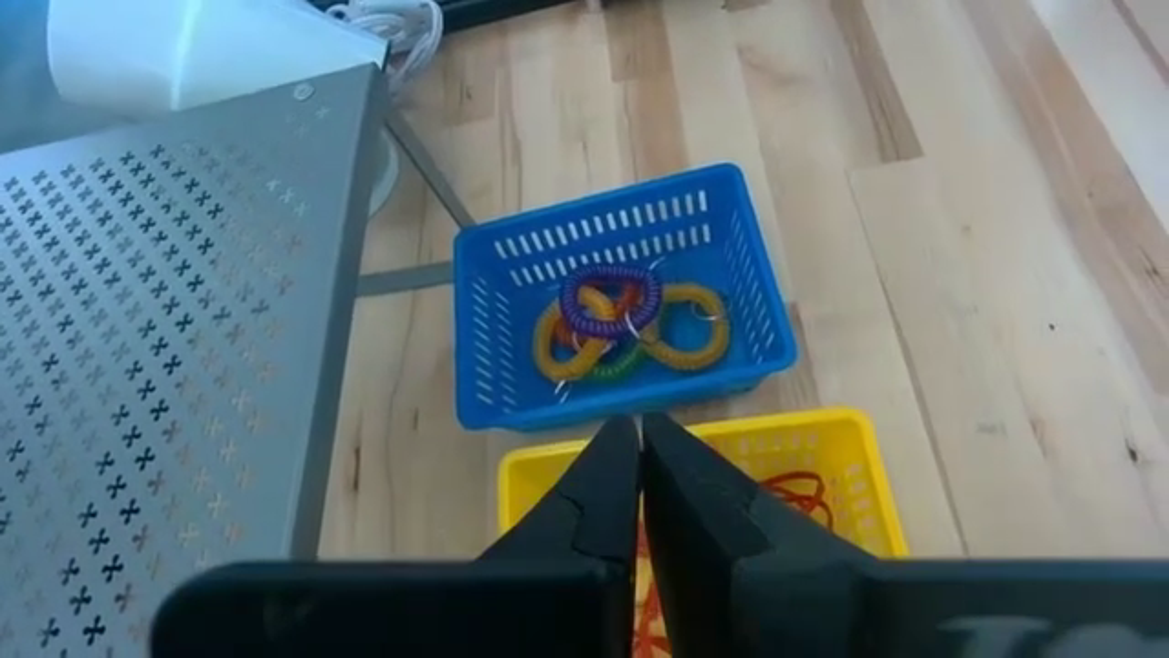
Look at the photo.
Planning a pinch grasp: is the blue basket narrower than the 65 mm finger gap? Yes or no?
no
